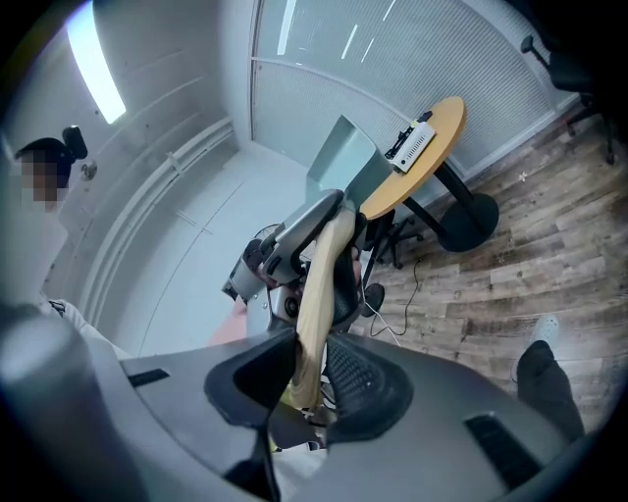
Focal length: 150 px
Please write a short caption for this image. Wide-angle gripper view of an indoor workspace
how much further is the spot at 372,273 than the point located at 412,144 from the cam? About 135.2 centimeters.
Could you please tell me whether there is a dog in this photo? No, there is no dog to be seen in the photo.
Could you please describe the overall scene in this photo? A gripper with dark, padded jaws is seen up close in an indoor room with a wood-look floor and pale walls. A round-topped table on a black pedestal stands nearby with a small white device on it. A person is partly visible at the left, and someone's leg and light-coloured shoe appear at the lower right.
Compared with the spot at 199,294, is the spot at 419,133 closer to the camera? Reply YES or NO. YES.
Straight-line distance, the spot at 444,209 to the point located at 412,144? About 102.7 centimeters.
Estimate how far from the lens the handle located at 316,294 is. About 10.3 centimeters.
